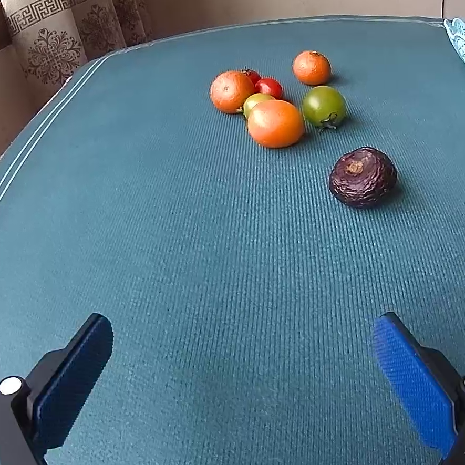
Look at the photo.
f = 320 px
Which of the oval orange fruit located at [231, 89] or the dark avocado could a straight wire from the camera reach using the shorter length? The dark avocado
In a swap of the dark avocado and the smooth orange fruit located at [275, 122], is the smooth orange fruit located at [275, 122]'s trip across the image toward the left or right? Right
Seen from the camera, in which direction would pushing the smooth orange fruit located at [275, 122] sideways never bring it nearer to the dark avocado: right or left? Left
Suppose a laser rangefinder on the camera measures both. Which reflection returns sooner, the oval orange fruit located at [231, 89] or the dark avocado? The dark avocado
